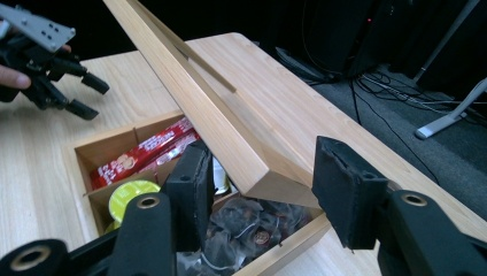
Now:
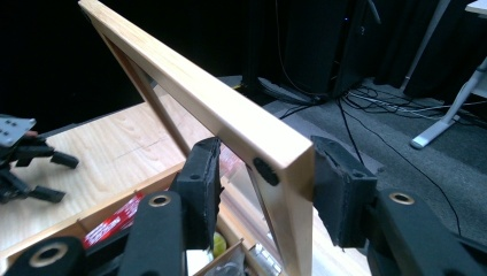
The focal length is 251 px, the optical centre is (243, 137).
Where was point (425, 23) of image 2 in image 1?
[455, 13]
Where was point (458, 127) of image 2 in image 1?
[463, 124]
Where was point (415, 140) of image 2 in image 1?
[419, 130]
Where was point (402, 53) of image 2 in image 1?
[424, 42]
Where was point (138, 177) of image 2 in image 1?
[174, 108]
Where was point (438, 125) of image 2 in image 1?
[444, 120]
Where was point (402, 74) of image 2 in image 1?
[418, 65]
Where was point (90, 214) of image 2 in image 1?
[144, 125]
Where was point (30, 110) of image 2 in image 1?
hidden
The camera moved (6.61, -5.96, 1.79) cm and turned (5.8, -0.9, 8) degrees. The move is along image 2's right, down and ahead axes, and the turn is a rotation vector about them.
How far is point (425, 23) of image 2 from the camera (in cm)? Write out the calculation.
In image 1: (455, 13)
Lens distortion: small
Without the rotation = (455, 13) rotated by (-5.8, 0.9, -8) degrees = (434, 15)
Shift in x = 434 - 425 = 9 px, too small to triangulate
Depth: about 159.9 cm
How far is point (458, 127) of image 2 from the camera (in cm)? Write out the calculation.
In image 1: (463, 124)
Lens distortion: small
Without the rotation = (463, 124) rotated by (-5.8, 0.9, -8) degrees = (466, 118)
Shift in y = 118 - 127 = -9 px, too small to triangulate
Depth: about 158.9 cm
